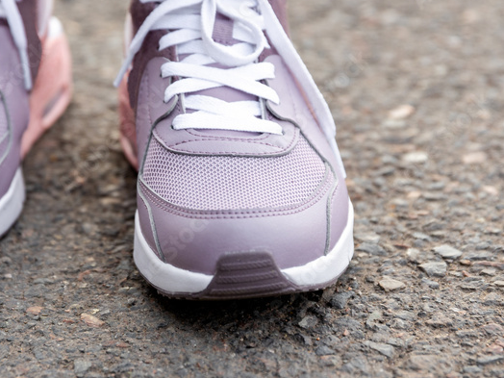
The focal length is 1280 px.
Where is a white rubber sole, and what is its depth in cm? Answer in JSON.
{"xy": [203, 281], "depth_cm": 55.3}
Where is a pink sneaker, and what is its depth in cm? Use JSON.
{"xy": [226, 124], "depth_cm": 58.8}
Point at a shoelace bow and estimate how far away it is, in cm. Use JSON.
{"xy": [247, 33], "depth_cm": 61.6}
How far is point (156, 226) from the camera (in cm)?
57.3
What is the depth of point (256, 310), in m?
0.576
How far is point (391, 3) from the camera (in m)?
0.907
